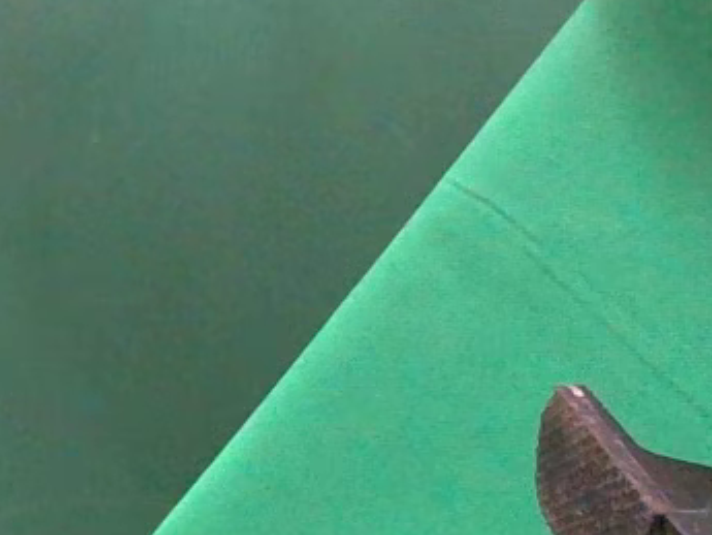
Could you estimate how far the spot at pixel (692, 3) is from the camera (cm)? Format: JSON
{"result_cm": 30.8}
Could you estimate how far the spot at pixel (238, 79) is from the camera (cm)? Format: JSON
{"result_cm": 41.7}
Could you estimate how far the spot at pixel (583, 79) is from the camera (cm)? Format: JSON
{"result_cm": 32.2}
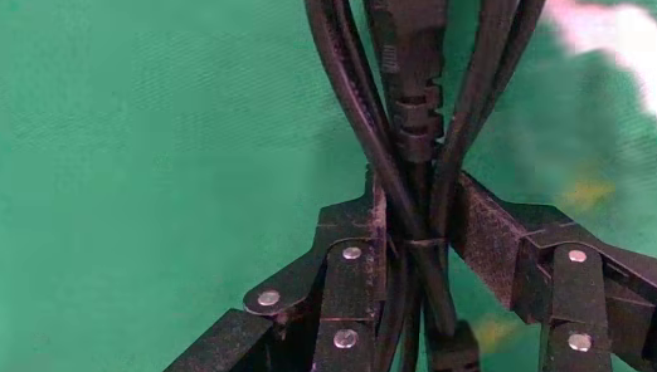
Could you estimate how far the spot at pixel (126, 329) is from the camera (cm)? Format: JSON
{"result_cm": 29.6}
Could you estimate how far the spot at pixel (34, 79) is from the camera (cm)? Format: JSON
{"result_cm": 25.6}
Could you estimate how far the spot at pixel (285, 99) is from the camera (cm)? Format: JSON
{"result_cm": 20.8}
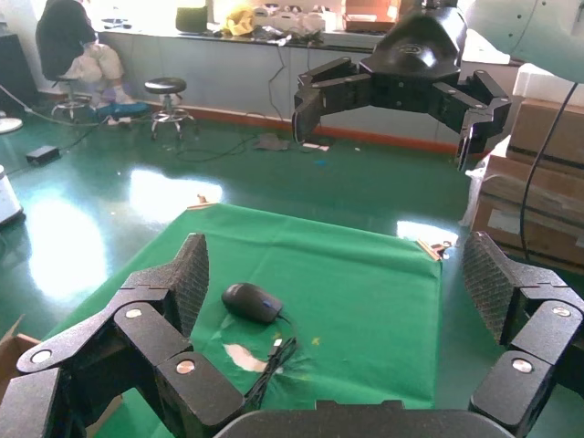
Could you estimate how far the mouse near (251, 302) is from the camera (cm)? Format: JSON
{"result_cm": 67.0}
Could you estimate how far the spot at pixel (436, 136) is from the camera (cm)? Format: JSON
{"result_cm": 334.6}
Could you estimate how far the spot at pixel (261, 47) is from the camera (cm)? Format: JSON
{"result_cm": 367.3}
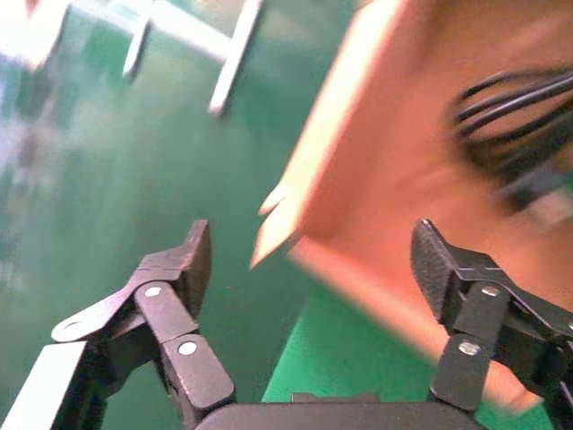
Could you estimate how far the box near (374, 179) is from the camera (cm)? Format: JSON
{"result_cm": 31.8}
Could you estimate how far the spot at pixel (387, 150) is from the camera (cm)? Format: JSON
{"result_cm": 31.4}
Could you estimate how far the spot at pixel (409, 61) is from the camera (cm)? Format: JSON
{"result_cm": 29.7}
